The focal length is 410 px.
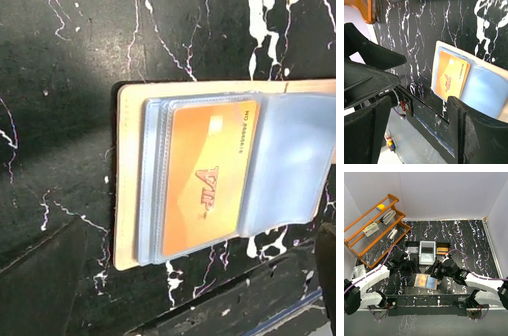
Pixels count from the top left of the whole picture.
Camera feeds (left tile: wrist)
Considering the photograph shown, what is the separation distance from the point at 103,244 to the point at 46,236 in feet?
0.34

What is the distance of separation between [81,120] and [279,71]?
0.12 metres

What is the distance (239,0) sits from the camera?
7.86 inches

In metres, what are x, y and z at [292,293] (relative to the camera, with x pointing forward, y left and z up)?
(0.345, -0.108, -0.110)

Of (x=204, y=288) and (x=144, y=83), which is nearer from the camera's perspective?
(x=144, y=83)

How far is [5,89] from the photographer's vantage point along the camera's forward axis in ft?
0.55

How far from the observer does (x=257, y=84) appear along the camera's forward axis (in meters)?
0.22

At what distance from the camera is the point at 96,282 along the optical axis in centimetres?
23.1

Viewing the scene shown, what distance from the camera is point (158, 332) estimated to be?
28.1cm

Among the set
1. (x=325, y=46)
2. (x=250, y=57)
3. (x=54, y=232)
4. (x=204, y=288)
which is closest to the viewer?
(x=54, y=232)

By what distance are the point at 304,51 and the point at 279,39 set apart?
2.2cm

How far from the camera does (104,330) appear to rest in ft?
0.82

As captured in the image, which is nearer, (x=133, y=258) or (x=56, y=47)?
(x=56, y=47)

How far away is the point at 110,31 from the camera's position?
177 mm

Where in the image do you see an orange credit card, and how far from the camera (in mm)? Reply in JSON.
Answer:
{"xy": [208, 175], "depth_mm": 221}

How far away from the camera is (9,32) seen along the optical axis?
0.522 ft

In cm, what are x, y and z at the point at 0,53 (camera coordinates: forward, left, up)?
(16.1, 6.4, 4.4)

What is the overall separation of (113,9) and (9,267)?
0.12 metres
